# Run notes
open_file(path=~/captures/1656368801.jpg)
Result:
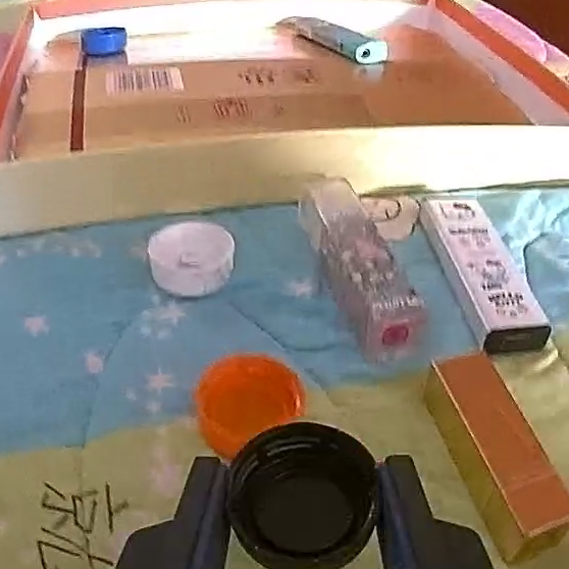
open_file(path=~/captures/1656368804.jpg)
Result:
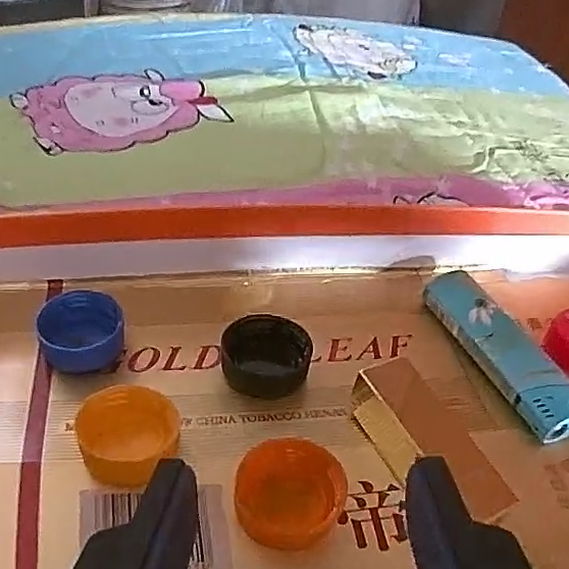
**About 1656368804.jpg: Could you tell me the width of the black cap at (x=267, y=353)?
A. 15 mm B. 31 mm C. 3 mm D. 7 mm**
B

